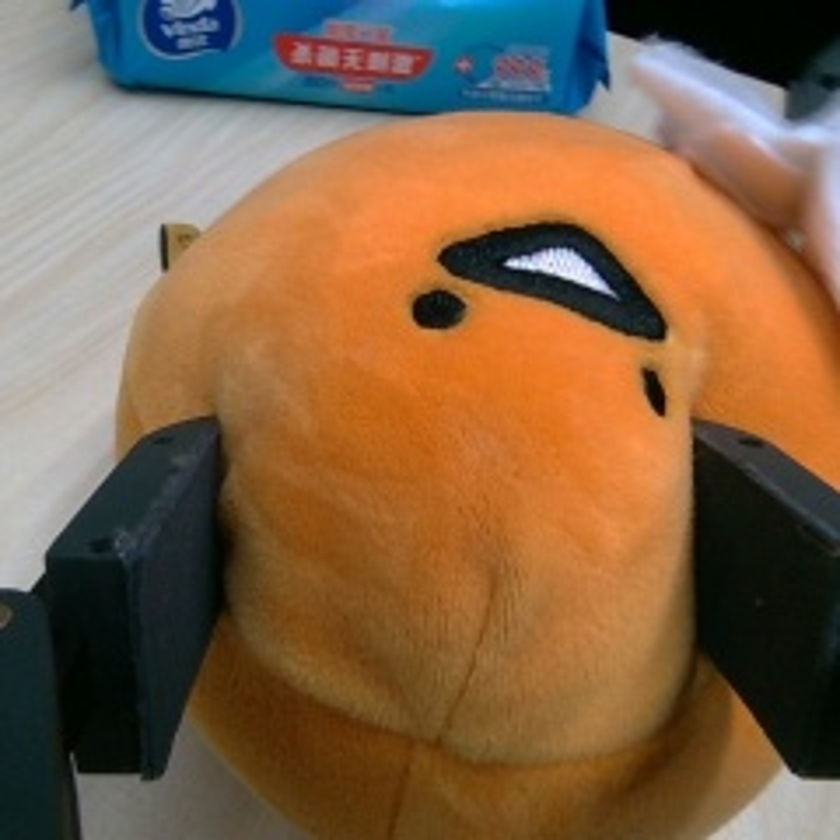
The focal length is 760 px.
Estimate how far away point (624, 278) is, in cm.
8.7
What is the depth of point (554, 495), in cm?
7.2
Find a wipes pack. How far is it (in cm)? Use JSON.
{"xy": [432, 57], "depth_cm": 29.6}
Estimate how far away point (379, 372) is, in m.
0.08
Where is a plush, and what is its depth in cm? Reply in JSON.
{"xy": [456, 323], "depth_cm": 8.0}
